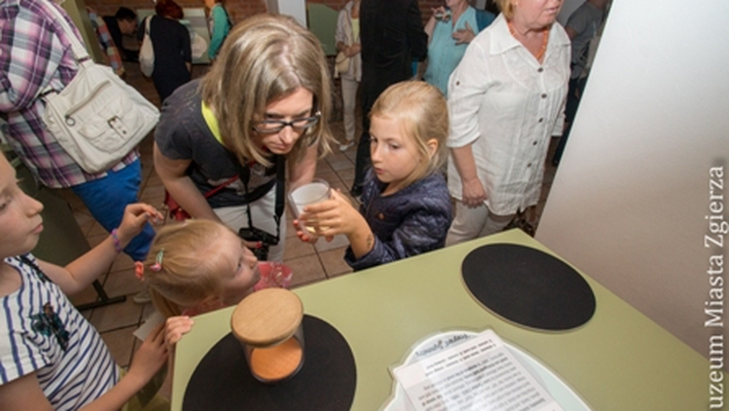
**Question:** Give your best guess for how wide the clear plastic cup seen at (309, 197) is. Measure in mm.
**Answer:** 90mm

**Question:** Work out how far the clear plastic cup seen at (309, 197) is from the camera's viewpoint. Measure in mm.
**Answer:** 820mm

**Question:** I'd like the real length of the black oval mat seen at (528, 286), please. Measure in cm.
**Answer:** 23.8cm

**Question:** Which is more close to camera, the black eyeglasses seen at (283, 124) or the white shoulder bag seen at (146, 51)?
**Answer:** the black eyeglasses

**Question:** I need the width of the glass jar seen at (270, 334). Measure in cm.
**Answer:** 8.8cm

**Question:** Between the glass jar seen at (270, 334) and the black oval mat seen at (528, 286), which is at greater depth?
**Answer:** the black oval mat

